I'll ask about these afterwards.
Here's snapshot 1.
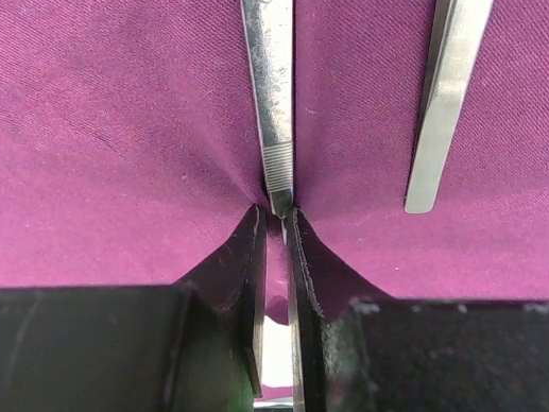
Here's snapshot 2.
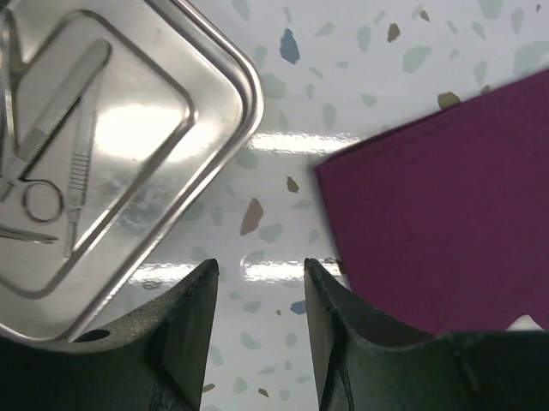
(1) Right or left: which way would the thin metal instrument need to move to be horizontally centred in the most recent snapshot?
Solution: right
